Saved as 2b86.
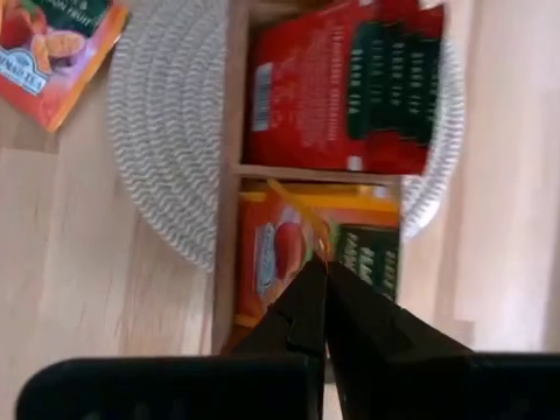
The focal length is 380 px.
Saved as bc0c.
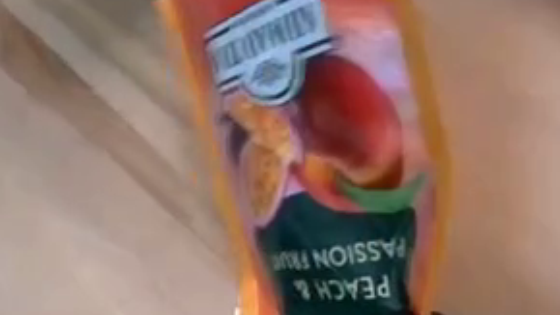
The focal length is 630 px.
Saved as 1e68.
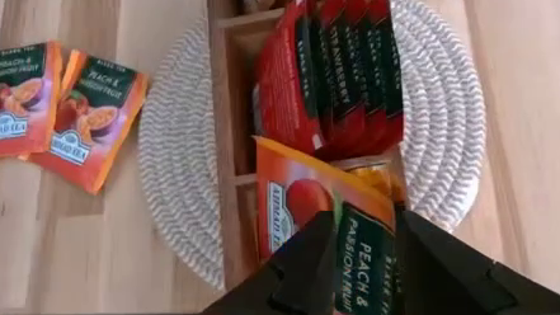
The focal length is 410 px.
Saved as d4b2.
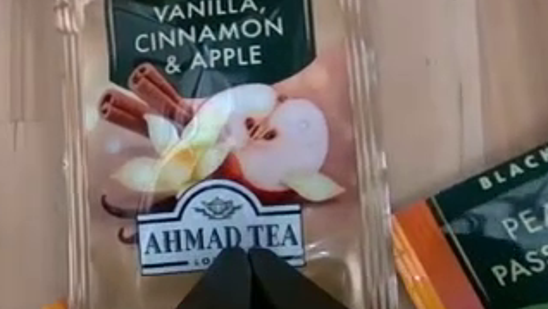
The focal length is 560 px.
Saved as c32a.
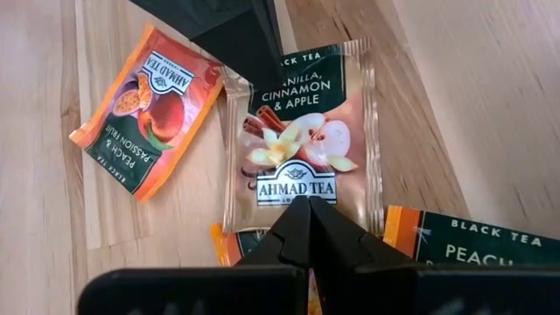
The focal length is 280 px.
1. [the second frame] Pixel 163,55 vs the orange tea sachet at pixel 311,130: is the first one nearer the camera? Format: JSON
{"answer": false}
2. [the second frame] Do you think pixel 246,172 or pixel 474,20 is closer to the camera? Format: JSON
{"answer": "pixel 474,20"}
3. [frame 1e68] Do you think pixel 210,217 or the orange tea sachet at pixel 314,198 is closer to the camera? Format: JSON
{"answer": "orange tea sachet at pixel 314,198"}
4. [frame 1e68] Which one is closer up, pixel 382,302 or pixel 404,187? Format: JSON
{"answer": "pixel 382,302"}
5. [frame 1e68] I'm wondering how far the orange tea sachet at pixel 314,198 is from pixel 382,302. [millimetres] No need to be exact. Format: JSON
{"answer_mm": 43}
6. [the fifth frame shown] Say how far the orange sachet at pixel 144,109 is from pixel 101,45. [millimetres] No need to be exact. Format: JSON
{"answer_mm": 59}
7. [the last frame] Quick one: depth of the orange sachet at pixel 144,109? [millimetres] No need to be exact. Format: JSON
{"answer_mm": 144}
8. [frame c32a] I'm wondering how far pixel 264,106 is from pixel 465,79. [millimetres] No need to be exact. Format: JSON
{"answer_mm": 79}
